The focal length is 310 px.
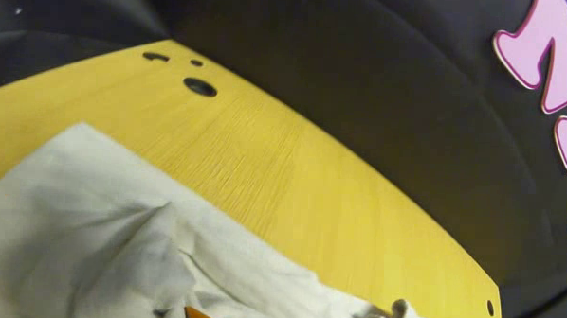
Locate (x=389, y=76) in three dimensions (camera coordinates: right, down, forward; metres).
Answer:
(0.163, -0.132, 0.411)

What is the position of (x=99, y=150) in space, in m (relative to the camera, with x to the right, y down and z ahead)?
(-0.137, -0.009, 0.197)

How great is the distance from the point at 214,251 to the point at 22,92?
247 millimetres

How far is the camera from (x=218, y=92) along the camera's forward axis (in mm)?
411

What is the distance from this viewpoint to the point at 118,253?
0.129m

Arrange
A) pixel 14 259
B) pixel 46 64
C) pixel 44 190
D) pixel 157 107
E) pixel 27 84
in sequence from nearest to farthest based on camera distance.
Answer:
pixel 14 259, pixel 44 190, pixel 27 84, pixel 157 107, pixel 46 64

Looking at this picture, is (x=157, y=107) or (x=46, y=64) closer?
(x=157, y=107)

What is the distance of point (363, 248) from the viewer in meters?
0.326

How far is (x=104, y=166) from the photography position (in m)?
0.190

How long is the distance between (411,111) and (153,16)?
45.0 cm

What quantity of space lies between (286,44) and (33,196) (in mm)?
402

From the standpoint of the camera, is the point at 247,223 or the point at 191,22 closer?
the point at 247,223

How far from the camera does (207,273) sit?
17.6 centimetres

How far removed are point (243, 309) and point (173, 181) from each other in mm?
122

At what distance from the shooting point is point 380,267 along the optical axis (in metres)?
0.320

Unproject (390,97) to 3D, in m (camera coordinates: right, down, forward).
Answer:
(0.168, -0.103, 0.434)

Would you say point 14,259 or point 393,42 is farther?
point 393,42

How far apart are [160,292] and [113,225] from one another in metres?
0.060

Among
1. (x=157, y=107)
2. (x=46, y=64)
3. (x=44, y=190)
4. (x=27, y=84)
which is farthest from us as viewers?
(x=46, y=64)

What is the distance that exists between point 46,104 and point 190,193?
0.549 feet

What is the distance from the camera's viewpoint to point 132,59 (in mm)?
364

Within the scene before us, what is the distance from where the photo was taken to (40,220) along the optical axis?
12.6 centimetres

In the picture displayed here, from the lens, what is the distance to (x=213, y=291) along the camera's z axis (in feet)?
0.556
